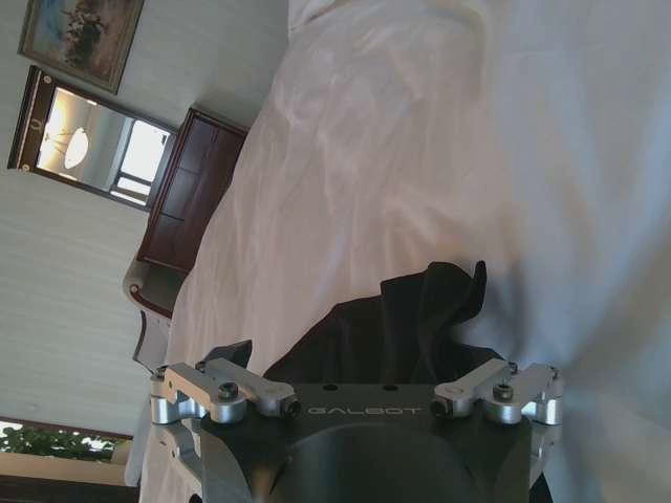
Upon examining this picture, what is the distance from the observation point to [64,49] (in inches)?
109.43

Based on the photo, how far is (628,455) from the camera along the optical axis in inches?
5.60

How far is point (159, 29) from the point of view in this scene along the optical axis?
113.13 inches

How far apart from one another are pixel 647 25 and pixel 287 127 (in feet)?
2.320

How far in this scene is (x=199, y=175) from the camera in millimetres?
2868

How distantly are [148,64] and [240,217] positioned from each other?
2.624m

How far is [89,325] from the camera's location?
3.589m

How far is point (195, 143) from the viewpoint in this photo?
9.112 feet

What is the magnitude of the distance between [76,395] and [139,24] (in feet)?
10.719

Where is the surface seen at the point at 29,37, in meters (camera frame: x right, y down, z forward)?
(-2.004, -1.452, 2.710)

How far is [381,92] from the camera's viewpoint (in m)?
0.438

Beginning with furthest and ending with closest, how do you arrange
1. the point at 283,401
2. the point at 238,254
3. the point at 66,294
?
the point at 66,294 > the point at 238,254 > the point at 283,401

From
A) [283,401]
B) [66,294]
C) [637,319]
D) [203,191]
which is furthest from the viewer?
[66,294]

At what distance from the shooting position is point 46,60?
9.122 ft

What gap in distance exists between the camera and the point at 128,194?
322.9 cm

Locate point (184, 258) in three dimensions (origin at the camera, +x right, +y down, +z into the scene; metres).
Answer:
(-1.104, 0.025, 3.080)

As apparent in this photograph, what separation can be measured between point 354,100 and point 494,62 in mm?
262

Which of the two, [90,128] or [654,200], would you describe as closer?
[654,200]

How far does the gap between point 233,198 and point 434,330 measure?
39.02 inches

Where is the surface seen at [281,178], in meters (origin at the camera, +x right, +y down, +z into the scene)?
(-0.082, -0.127, 0.681)

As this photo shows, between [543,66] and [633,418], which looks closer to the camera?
[633,418]

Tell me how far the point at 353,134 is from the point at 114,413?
4.460 meters

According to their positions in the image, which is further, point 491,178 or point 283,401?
point 491,178
